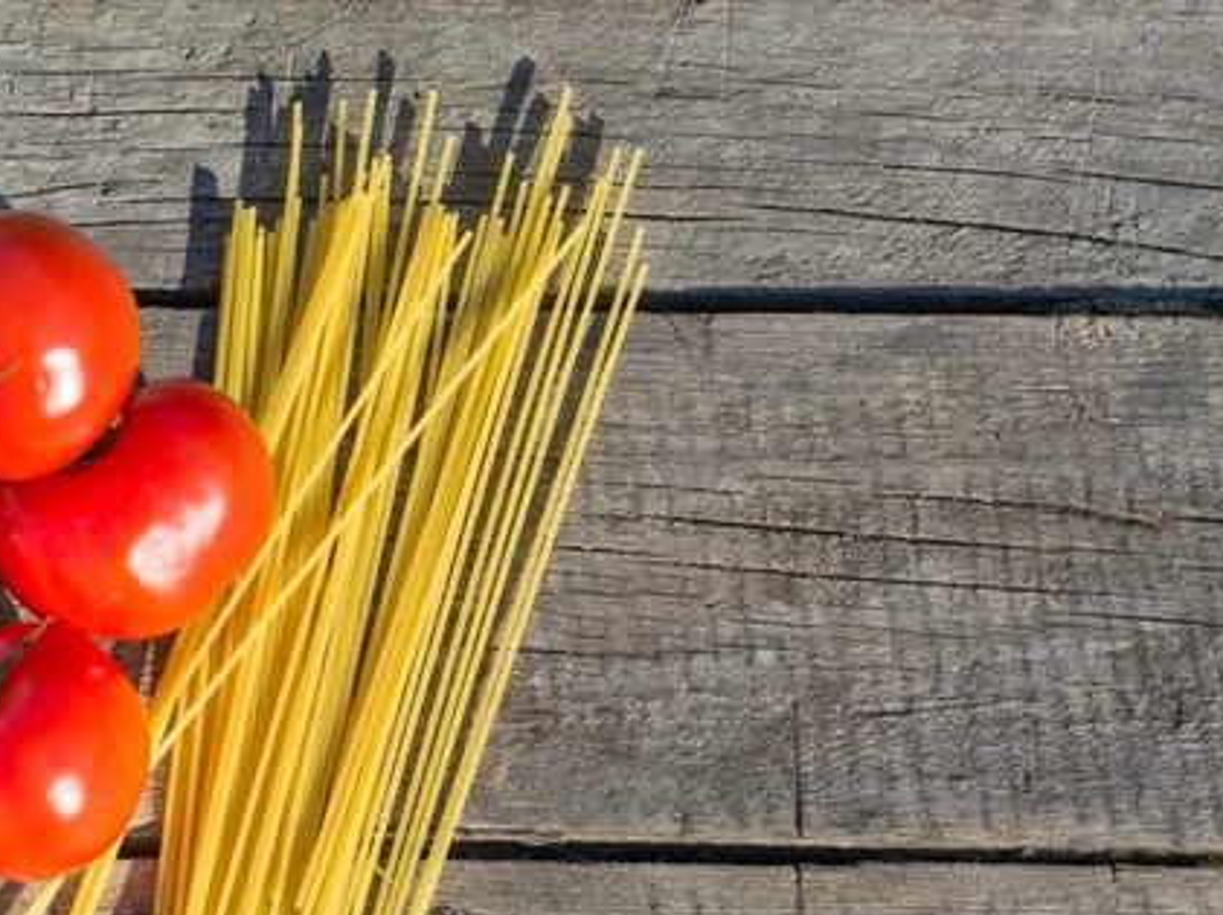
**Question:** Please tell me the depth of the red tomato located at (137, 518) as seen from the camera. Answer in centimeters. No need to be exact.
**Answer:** Approx. 55 centimeters.

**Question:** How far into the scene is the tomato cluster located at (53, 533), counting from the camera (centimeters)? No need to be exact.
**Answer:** Approx. 55 centimeters.

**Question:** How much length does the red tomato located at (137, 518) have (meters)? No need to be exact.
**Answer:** Approx. 0.07 meters.

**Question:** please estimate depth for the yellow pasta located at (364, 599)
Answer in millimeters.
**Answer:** Approx. 600 millimeters.

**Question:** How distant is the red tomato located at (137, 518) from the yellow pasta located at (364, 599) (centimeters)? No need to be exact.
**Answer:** Approx. 8 centimeters.

